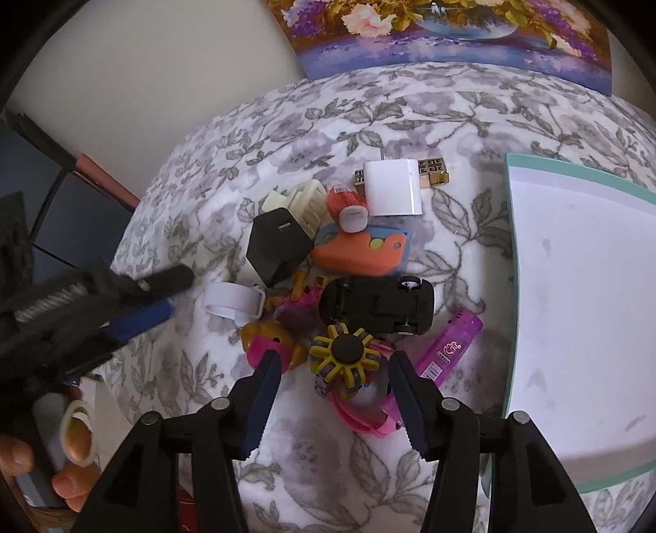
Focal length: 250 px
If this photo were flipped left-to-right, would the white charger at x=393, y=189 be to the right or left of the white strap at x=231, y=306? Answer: left
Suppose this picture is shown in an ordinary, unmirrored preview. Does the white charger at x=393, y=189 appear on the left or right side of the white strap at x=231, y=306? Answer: right
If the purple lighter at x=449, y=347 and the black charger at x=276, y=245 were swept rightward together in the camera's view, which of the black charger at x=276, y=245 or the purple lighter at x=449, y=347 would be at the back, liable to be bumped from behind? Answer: the black charger
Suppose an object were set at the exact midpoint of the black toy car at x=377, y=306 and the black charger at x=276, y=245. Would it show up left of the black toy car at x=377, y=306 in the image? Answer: yes
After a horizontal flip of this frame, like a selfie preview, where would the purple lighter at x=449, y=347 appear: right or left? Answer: left
